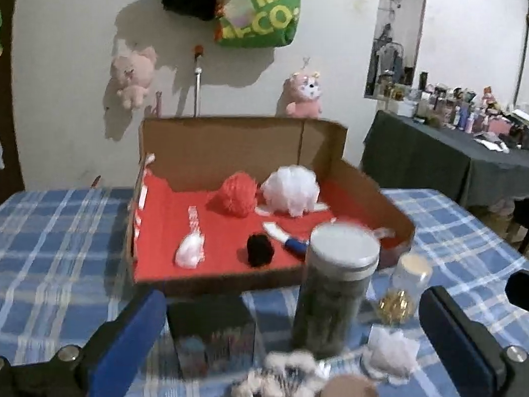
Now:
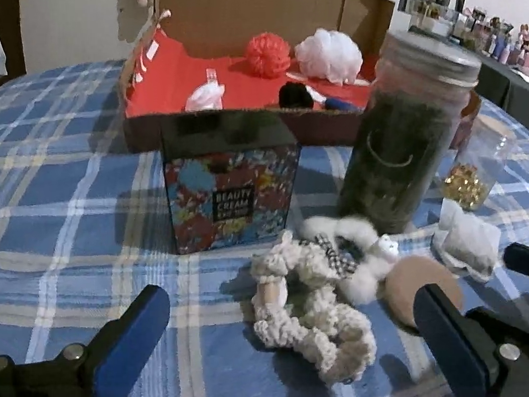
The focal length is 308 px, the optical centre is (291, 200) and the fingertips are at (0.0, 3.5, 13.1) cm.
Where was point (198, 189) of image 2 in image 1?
[194, 350]
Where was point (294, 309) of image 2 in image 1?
out of view
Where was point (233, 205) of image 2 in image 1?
[217, 355]
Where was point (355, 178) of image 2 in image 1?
[302, 320]
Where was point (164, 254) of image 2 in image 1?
[175, 380]
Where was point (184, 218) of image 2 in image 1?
[187, 362]
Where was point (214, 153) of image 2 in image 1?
[202, 333]
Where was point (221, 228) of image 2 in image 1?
[210, 365]
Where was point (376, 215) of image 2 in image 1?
[316, 347]
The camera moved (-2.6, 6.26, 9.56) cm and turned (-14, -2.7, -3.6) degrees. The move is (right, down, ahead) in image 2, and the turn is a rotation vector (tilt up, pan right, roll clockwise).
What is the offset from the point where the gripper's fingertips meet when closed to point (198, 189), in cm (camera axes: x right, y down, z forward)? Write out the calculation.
In image 1: (194, 350)
Lens distortion: too large to triangulate
Estimated depth ≈ 14.3 cm
Right of the camera = (x - centre x) × depth / focal length = (198 - 291) × 14.3 / 308 = -4.3 cm
Down from the camera = (y - centre y) × depth / focal length = (189 - 200) × 14.3 / 308 = -0.5 cm
Offset = (right, down, depth) - fingertips = (-4.3, -0.5, 14.3) - (0.0, 3.5, 13.1) = (-4.3, -4.0, 1.2) cm
Between the fingers? no
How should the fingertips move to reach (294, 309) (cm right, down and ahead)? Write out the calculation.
In image 1: out of view, so can't triangulate
Estimated depth ≈ 15.1 cm
Right of the camera ≈ 0.2 cm
Down from the camera ≈ 5.6 cm
Offset = (right, down, depth) - fingertips = (0.2, 5.6, 15.1) - (0.0, 3.5, 13.1) = (0.2, 2.1, 2.0) cm
Between the fingers? no
